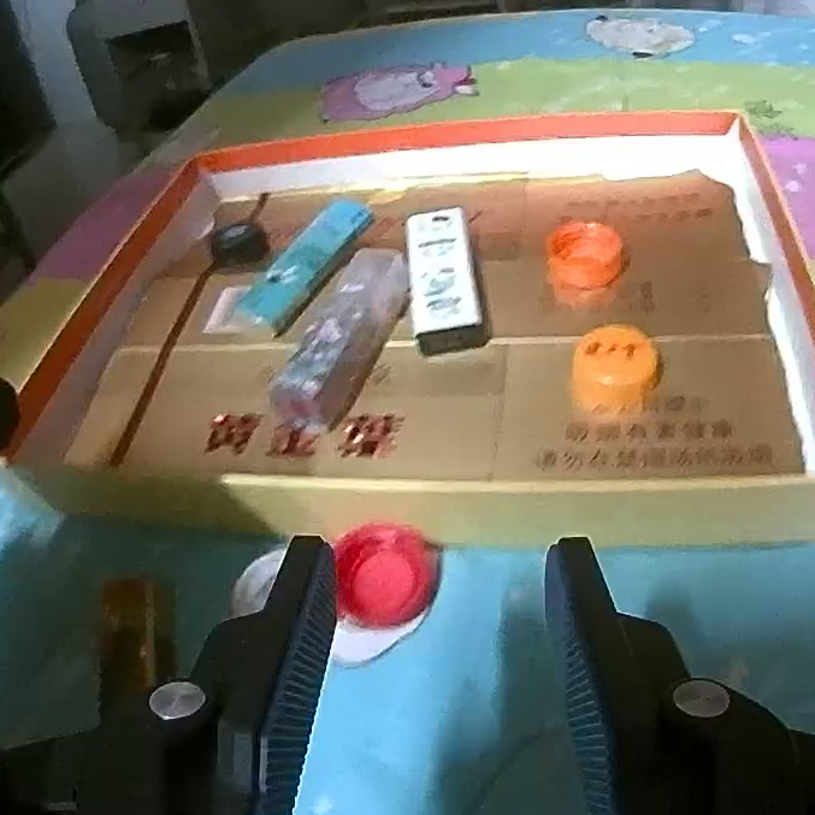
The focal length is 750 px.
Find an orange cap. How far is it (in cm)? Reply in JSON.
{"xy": [616, 362], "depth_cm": 24.8}
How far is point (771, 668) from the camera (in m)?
0.174
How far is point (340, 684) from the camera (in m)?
0.193
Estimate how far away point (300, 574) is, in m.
0.107
